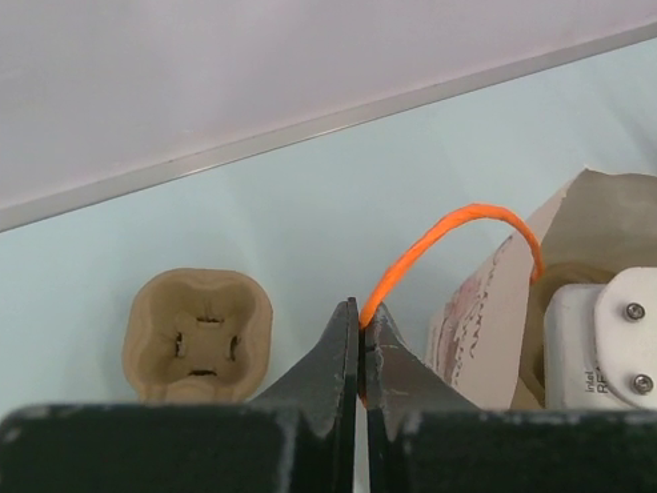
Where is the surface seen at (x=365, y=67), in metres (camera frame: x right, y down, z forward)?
(0.040, -0.189, 0.550)

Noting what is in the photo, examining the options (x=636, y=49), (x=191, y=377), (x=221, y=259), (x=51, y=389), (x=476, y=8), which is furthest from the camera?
(x=636, y=49)

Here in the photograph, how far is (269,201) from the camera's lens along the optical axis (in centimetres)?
52.5

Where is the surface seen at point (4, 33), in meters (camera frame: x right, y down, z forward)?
(-0.221, -0.145, 0.373)

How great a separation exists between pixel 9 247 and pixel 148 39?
9.04 inches

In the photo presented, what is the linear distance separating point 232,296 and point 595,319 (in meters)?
0.32

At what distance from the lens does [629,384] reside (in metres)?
0.13

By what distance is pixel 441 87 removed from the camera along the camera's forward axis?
2.013 ft

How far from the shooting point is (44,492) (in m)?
0.03

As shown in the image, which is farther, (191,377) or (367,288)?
(367,288)

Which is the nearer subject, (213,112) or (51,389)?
(51,389)

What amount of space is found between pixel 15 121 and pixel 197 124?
0.15 meters

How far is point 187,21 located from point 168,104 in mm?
88

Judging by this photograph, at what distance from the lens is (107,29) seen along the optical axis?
39.8cm

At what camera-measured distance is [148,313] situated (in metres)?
0.40

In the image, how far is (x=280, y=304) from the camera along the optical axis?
47.7 centimetres

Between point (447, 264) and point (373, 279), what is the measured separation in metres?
0.07

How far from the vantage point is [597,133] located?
0.59m

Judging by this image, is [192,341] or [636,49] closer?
[192,341]

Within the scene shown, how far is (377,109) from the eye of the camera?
0.59 meters

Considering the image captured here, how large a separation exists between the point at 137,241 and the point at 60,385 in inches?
5.46

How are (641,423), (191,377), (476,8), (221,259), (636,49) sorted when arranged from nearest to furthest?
(641,423)
(191,377)
(221,259)
(476,8)
(636,49)

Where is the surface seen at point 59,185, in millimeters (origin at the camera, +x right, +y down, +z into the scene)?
(-258, -58, 519)
